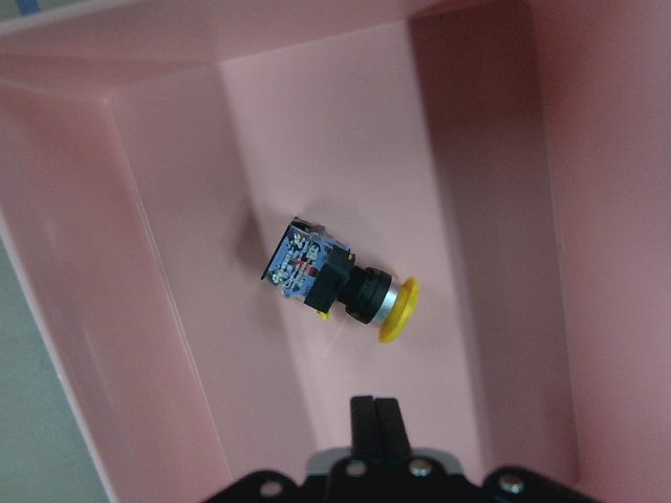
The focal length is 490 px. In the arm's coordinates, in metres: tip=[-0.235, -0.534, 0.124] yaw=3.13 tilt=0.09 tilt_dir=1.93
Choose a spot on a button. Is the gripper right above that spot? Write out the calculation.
Button: at (341, 284)
Going straight down, the gripper lands at: (352, 314)
Error right in the picture ≈ -0.007 m
Error up in the picture ≈ 0.026 m
Picture right, in the arm's axes = (cos(yaw), sin(yaw)) = (cos(3.13), sin(3.13)) = (-1.000, 0.012)
Picture up, in the arm's axes = (-sin(yaw), cos(yaw)) = (-0.012, -1.000)
Move = error right × picture right + error up × picture up = -0.007 × (-1.000, 0.012) + 0.026 × (-0.012, -1.000) = (0.007, -0.026) m
Target = tip + move = (-0.235, -0.534) + (0.007, -0.026) = (-0.228, -0.560) m
Distance to move = √(0.007² + (-0.026)²) = 0.027 m
Lined up (within 0.02 m)? 0.027 ≥ 0.02, so no
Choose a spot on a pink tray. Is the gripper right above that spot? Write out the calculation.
Pink tray: at (158, 210)
Going straight down, the gripper lands at: (352, 314)
Error right in the picture ≈ -0.104 m
Error up in the picture ≈ 0.063 m
Picture right, in the arm's axes = (cos(yaw), sin(yaw)) = (cos(3.13), sin(3.13)) = (-1.000, 0.012)
Picture up, in the arm's axes = (-sin(yaw), cos(yaw)) = (-0.012, -1.000)
Move = error right × picture right + error up × picture up = -0.104 × (-1.000, 0.012) + 0.063 × (-0.012, -1.000) = (0.103, -0.064) m
Target = tip + move = (-0.235, -0.534) + (0.103, -0.064) = (-0.132, -0.598) m
Distance to move = √(0.103² + (-0.064)²) = 0.121 m
Lined up (within 0.02 m)? 0.121 ≥ 0.02, so no
